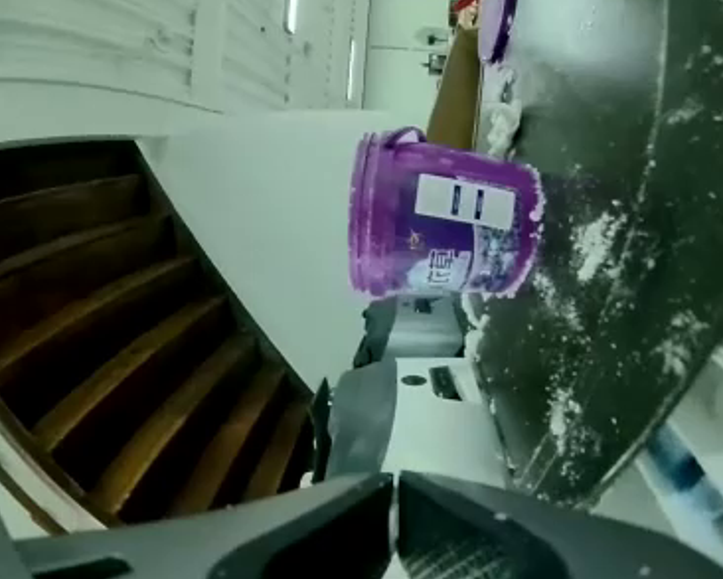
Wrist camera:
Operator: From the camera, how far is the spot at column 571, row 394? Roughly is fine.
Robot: 15 cm
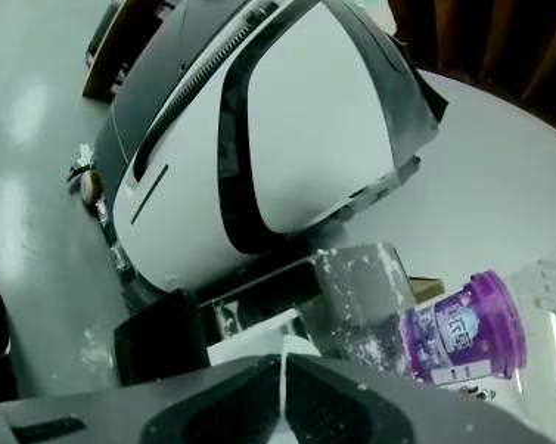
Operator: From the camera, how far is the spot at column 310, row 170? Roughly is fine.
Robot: 38 cm
